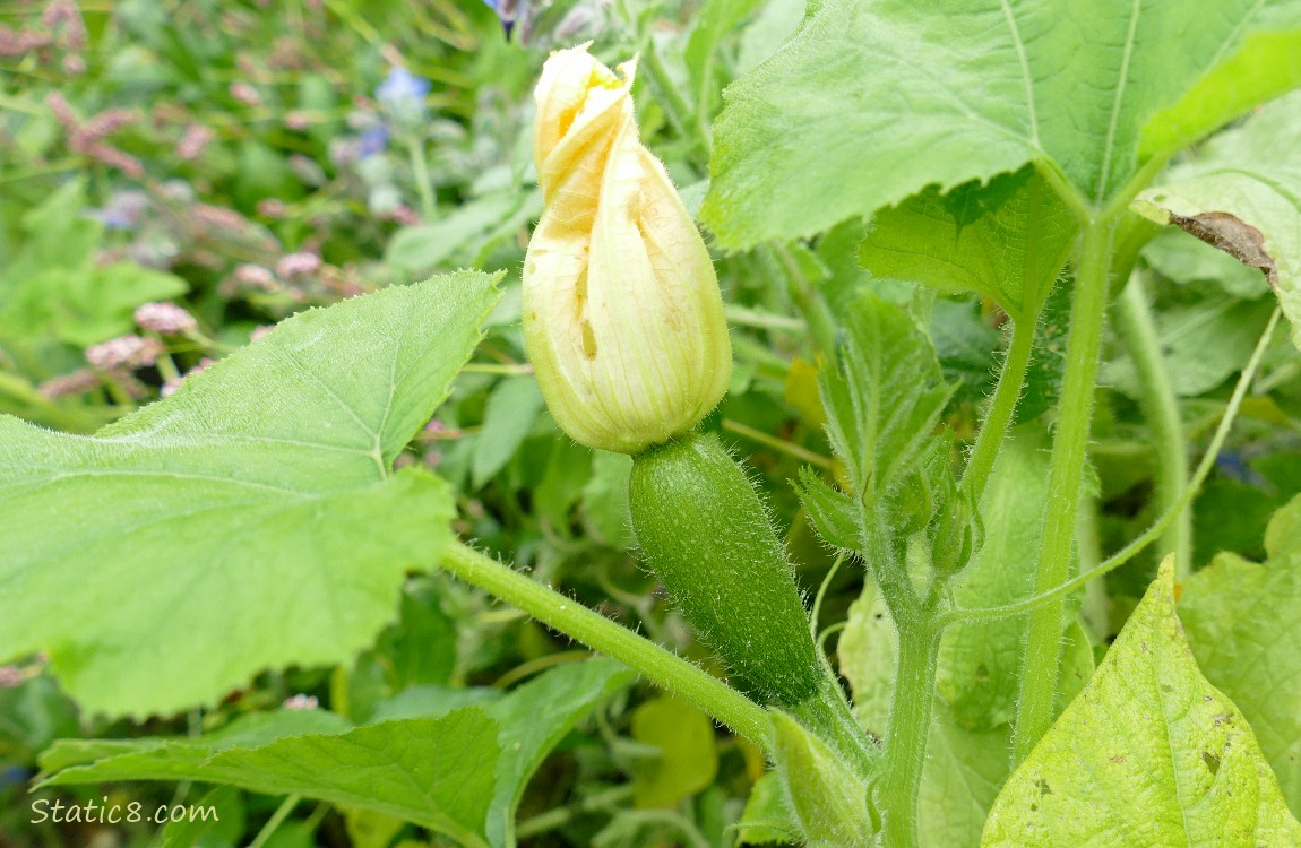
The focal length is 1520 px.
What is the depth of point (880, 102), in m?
0.316
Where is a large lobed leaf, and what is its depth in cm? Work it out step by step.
Pixel: (979, 242)
Edges: (864, 242), (1073, 236)
Size in pixels = sqrt((1073 - 864)^2 + (242 - 236)^2) = 209 px
True size: about 4.6 cm
Depth = focal length * true size / size in pixels = 1520 * 4.6 / 209 = 33.5 cm
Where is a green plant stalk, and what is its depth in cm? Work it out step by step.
Pixel: (1063, 486)
Edges: (1021, 760), (1102, 217)
Size in pixels = sqrt((1102 - 1021)^2 + (760 - 217)^2) = 549 px
True size: about 11.6 cm
Depth = focal length * true size / size in pixels = 1520 * 11.6 / 549 = 32.1 cm
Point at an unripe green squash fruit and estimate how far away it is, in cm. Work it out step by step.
Pixel: (725, 565)
Edges: (660, 447), (798, 701)
Size in pixels = sqrt((798 - 660)^2 + (701 - 447)^2) = 289 px
True size: about 6.6 cm
Depth = focal length * true size / size in pixels = 1520 * 6.6 / 289 = 34.7 cm
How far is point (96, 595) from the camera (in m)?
0.284
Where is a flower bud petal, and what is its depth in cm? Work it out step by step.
Pixel: (617, 274)
Edges: (578, 46), (648, 444)
Size in pixels = sqrt((648 - 578)^2 + (444 - 46)^2) = 404 px
True size: about 8.6 cm
Depth = focal length * true size / size in pixels = 1520 * 8.6 / 404 = 32.4 cm
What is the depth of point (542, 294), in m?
0.322
